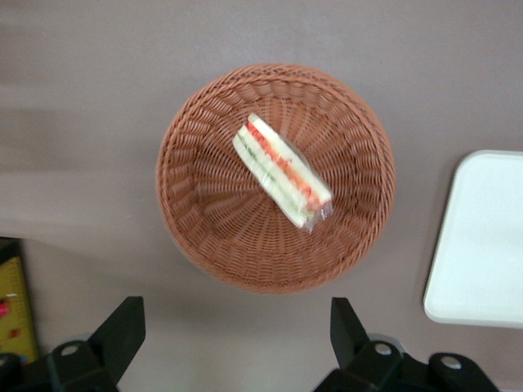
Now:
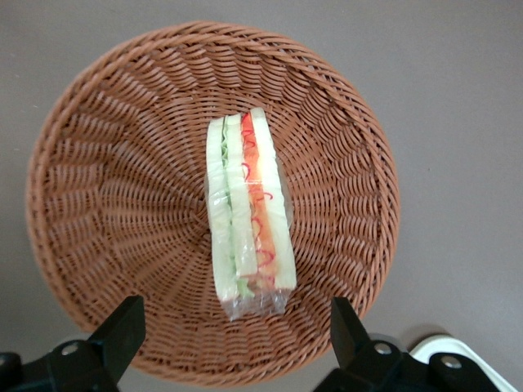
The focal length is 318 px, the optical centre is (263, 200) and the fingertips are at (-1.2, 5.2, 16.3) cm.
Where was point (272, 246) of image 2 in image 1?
[306, 185]
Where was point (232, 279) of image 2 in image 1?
[298, 214]
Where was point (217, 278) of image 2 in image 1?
[292, 217]
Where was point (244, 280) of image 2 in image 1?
[304, 210]
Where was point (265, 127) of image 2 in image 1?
[263, 123]
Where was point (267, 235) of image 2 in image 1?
[301, 181]
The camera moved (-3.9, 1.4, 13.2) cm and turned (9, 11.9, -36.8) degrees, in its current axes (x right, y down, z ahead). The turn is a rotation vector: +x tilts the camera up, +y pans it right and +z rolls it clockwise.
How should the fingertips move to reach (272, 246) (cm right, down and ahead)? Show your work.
Same point in image 1: (306, 185)
Lens distortion: small
Corrected for the turn = (306, 185) rotated by (-9, -11.9, 36.8) degrees = (229, 240)
Disparity in x = 229 - 272 = -43 px
Pixels from centre = 229 - 263 = -34 px
Depth = (focal length * move right - pixels from centre * move ahead) / disparity = (318 * (-3.9) - (-34) * 13.2) / (-43) = (-1240.2 - (-448.8)) / (-43) = -791.4 / (-43) = 18.4 cm
Right of the camera = (x - centre x) * depth / focal length = (272 - 263) * 18.4 / 318 = 0.5 cm
Down from the camera = (y - centre y) * depth / focal length = (246 - 200) * 18.4 / 318 = 2.7 cm
Offset = (right, down, depth) - fingertips = (0.5, 2.7, 18.4) - (-1.2, 5.2, 16.3) = (1.7, -2.5, 2.1) cm
Between the fingers? no
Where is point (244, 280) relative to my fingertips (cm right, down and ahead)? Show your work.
Same point in image 1: (304, 210)
Lens distortion: small
Corrected for the turn = (304, 210) rotated by (-9, -11.9, 36.8) degrees = (212, 260)
Disparity in x = 212 - 244 = -32 px
Pixels from centre = 212 - 263 = -51 px
Depth = (focal length * move right - pixels from centre * move ahead) / disparity = (318 * (-3.9) - (-51) * 13.2) / (-32) = (-1240.2 - (-673.2)) / (-32) = -567 / (-32) = 17.7 cm
Right of the camera = (x - centre x) * depth / focal length = (244 - 263) * 17.7 / 318 = -1.1 cm
Down from the camera = (y - centre y) * depth / focal length = (280 - 200) * 17.7 / 318 = 4.5 cm
Offset = (right, down, depth) - fingertips = (-1.1, 4.5, 17.7) - (-1.2, 5.2, 16.3) = (0.1, -0.7, 1.4) cm
Between the fingers? maybe
